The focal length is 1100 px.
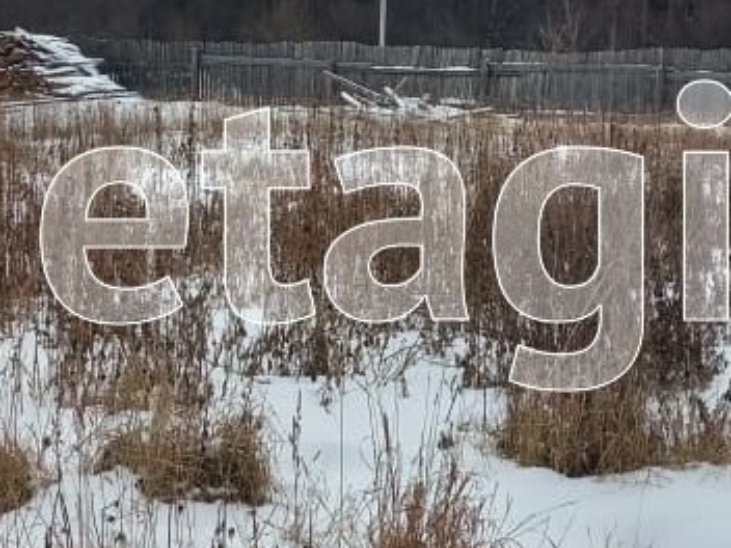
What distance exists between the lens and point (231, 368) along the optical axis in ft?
14.5

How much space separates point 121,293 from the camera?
4.95 meters

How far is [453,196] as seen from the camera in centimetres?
587

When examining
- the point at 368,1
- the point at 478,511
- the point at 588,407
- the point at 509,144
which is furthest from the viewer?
the point at 368,1

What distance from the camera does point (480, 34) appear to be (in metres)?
37.9

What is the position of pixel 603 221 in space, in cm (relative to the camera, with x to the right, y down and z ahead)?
(112, -25, 512)

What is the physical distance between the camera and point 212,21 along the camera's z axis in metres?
43.6

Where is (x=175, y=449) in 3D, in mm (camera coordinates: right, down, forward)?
(-583, 535, 3433)

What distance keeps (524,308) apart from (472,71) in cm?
1944

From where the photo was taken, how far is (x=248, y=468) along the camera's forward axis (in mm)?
3422

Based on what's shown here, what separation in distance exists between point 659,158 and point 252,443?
4.12 m

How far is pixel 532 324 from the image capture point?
4.54 m

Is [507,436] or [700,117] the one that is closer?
[507,436]

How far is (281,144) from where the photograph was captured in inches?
318

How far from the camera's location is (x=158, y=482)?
11.0 ft

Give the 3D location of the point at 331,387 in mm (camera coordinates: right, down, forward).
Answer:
(-132, 437, 4332)

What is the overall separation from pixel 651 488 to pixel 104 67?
1009 inches

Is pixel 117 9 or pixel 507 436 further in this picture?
pixel 117 9

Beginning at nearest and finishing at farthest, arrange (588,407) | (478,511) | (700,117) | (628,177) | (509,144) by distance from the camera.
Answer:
(478,511)
(588,407)
(628,177)
(509,144)
(700,117)

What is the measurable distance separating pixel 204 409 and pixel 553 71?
1468 cm

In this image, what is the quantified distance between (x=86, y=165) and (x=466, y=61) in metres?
19.4

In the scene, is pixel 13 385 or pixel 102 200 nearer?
pixel 13 385

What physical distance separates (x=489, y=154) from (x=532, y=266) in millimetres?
1693
